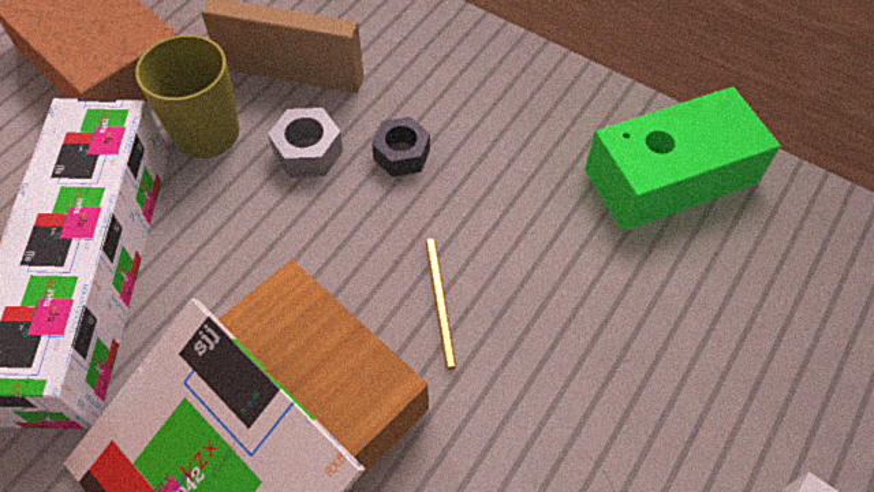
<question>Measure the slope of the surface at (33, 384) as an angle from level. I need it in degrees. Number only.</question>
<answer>0</answer>
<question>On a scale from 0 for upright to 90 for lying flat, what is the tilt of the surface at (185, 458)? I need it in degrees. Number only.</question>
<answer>63</answer>
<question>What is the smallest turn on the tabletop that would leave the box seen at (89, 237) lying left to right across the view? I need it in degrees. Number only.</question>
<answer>89</answer>
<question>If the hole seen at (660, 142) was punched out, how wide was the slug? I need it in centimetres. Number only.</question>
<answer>2</answer>
